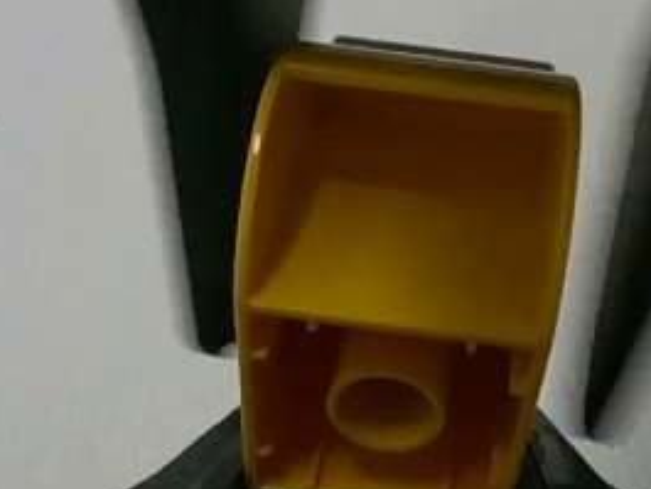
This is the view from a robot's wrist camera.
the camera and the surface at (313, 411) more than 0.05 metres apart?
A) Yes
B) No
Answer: A) Yes
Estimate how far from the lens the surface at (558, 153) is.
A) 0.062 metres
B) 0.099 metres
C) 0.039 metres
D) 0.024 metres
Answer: B) 0.099 metres
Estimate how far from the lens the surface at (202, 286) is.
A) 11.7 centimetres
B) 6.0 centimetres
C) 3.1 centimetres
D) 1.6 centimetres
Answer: A) 11.7 centimetres
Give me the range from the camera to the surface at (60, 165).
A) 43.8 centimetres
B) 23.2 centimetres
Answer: A) 43.8 centimetres
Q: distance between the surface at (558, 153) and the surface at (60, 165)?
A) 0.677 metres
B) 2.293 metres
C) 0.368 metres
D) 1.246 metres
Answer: C) 0.368 metres
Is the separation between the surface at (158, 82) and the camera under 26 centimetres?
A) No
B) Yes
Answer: B) Yes
